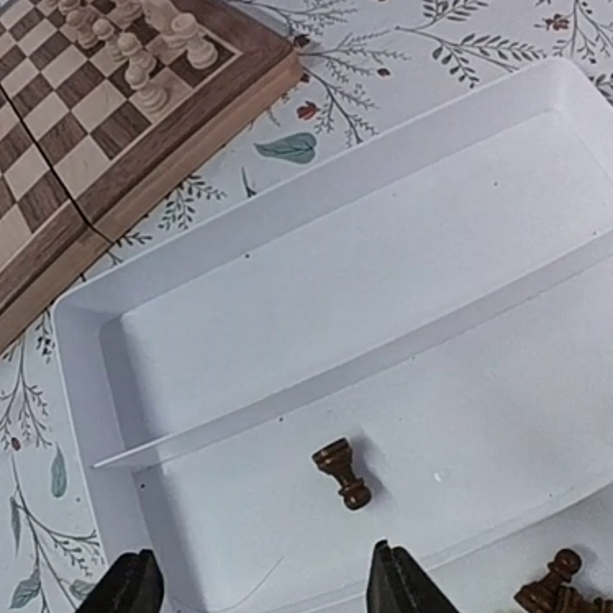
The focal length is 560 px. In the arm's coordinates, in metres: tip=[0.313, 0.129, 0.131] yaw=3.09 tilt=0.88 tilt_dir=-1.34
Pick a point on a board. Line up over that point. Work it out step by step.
Board: pixel (38, 158)
Spot straight below the gripper: (362, 536)
Gap right in the image ~ -0.168 m
Gap up in the image ~ 0.206 m
Image right, in the arm's axes = (cos(yaw), sin(yaw)) = (cos(3.09), sin(3.09)) = (-0.999, 0.052)
Image up, in the arm's axes = (-sin(yaw), cos(yaw)) = (-0.052, -0.999)
Move = gap right * image right + gap up * image up = -0.168 * (-0.999, 0.052) + 0.206 * (-0.052, -0.999) = (0.157, -0.215) m
Target = tip + move = (0.313, 0.129) + (0.157, -0.215) = (0.470, -0.086) m
Distance to move = sqrt(0.157**2 + (-0.215)**2) = 0.266 m
Already lined up (within 0.02 m)? 0.266 >= 0.02, so no
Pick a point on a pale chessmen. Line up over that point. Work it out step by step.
Pale chessmen: pixel (202, 54)
Spot straight below the gripper: (362, 536)
Gap right in the image ~ -0.058 m
Gap up in the image ~ 0.239 m
Image right, in the arm's axes = (cos(yaw), sin(yaw)) = (cos(3.09), sin(3.09)) = (-0.999, 0.052)
Image up, in the arm's axes = (-sin(yaw), cos(yaw)) = (-0.052, -0.999)
Move = gap right * image right + gap up * image up = -0.058 * (-0.999, 0.052) + 0.239 * (-0.052, -0.999) = (0.046, -0.242) m
Target = tip + move = (0.313, 0.129) + (0.046, -0.242) = (0.359, -0.113) m
Distance to move = sqrt(0.046**2 + (-0.242)**2) = 0.246 m
Already lined up (within 0.02 m)? 0.246 >= 0.02, so no
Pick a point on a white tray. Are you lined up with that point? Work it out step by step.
White tray: pixel (485, 297)
Spot straight below the gripper: (362, 536)
Gap right in the image ~ 0.057 m
Gap up in the image ~ 0.085 m
Image right, in the arm's axes = (cos(yaw), sin(yaw)) = (cos(3.09), sin(3.09)) = (-0.999, 0.052)
Image up, in the arm's axes = (-sin(yaw), cos(yaw)) = (-0.052, -0.999)
Move = gap right * image right + gap up * image up = 0.057 * (-0.999, 0.052) + 0.085 * (-0.052, -0.999) = (-0.061, -0.082) m
Target = tip + move = (0.313, 0.129) + (-0.061, -0.082) = (0.252, 0.047) m
Distance to move = sqrt((-0.061)**2 + (-0.082)**2) = 0.102 m
Lined up (within 0.02 m)? 0.102 >= 0.02, so no
